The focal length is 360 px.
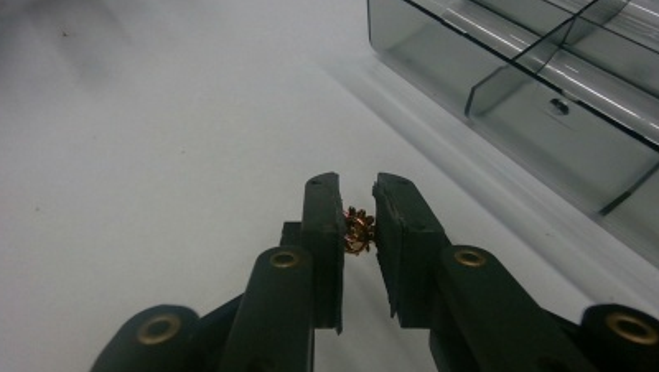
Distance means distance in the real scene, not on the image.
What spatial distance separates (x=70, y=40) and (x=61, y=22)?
0.081 feet

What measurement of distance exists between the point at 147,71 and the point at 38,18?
0.385 feet

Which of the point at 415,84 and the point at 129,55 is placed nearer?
the point at 415,84

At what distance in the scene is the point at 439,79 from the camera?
5.94 inches

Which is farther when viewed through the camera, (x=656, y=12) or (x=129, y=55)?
(x=129, y=55)

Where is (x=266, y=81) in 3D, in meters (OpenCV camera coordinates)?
(-0.033, -0.054, 0.185)

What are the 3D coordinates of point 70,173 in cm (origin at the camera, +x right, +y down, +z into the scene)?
(-12.4, -0.6, 16.9)

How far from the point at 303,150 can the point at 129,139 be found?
0.294 feet

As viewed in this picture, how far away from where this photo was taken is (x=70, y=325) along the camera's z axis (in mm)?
132

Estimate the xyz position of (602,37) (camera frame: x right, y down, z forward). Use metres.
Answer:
(0.129, -0.071, 0.169)

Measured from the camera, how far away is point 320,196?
3.51 inches

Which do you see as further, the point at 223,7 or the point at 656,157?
the point at 223,7

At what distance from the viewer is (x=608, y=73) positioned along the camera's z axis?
0.507ft

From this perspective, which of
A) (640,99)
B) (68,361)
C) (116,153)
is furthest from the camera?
(116,153)

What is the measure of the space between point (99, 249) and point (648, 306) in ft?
0.65

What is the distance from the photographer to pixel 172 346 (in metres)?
0.05

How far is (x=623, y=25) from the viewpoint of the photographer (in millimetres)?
173

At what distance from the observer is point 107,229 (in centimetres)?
15.1

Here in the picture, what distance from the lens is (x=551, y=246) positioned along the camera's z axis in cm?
12.7

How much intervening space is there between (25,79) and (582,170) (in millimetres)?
286

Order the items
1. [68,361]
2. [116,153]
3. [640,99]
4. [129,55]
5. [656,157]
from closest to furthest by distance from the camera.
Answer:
[656,157], [68,361], [640,99], [116,153], [129,55]

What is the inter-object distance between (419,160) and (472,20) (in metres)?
0.09

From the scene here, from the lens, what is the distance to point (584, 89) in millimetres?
157
